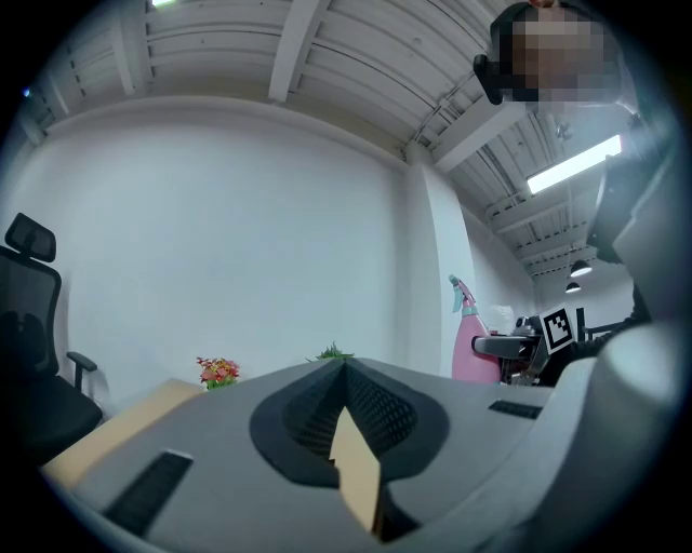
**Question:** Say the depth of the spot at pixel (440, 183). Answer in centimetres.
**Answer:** around 180.3 cm

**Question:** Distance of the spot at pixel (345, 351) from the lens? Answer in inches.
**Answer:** around 46.7 in

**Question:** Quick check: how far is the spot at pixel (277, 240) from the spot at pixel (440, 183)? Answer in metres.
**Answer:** around 2.103 m

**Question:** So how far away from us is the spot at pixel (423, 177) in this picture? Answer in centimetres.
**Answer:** around 167.9 cm

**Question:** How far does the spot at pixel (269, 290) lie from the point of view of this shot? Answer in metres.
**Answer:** around 1.038 m

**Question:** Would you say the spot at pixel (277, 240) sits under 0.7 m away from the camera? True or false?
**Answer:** false

